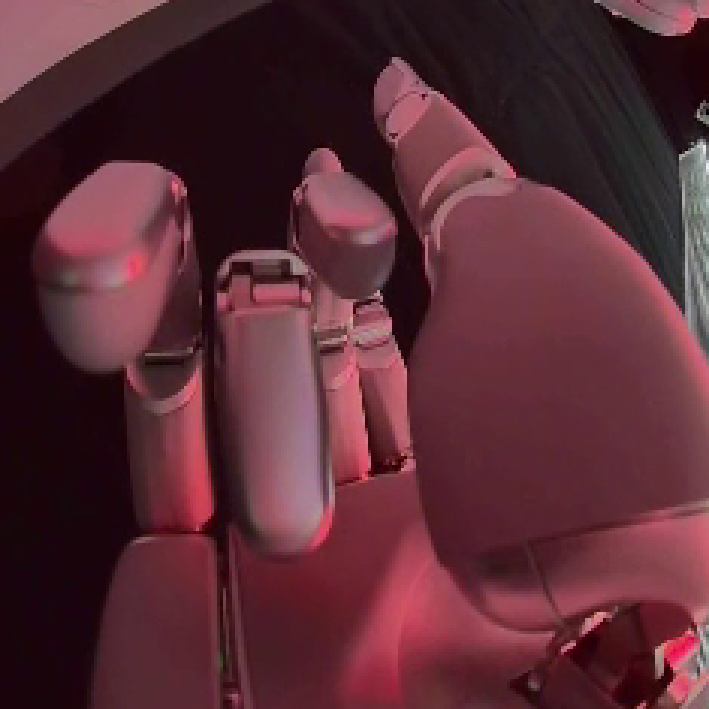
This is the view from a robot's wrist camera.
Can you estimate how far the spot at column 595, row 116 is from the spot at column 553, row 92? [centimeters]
Around 32.7 cm.
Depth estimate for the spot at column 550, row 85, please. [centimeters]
Approximately 122.1 cm.
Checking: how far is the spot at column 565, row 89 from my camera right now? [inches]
Around 50.3 in.
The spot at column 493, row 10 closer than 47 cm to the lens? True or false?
False.
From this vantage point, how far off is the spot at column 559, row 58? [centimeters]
Estimated at 130.8 cm.
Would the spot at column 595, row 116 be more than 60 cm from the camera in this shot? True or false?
True.
